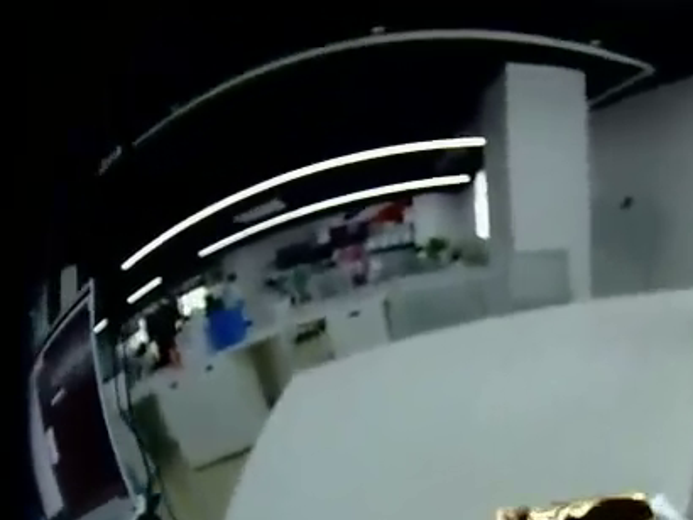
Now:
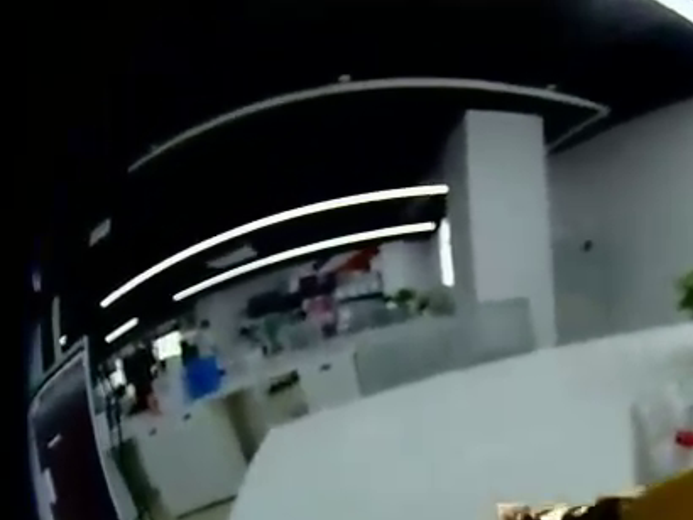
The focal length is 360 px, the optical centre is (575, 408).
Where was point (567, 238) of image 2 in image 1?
[606, 195]
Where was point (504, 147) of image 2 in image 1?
[544, 102]
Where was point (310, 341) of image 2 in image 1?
[339, 290]
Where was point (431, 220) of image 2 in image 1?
[467, 172]
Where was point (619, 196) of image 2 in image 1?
[662, 156]
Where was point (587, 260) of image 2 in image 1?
[626, 218]
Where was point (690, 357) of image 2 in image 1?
out of view
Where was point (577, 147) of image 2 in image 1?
[620, 105]
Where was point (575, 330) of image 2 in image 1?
[613, 285]
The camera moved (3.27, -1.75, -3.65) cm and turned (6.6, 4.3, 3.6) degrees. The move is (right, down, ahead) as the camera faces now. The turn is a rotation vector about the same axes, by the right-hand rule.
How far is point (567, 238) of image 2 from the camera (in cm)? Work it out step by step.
Match in image 1: (606, 195)
Lens distortion: too large to triangulate
Depth ≈ 328.8 cm
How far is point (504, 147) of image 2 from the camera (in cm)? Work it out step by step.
Match in image 1: (544, 102)
Lens distortion: too large to triangulate
Depth ≈ 221.4 cm
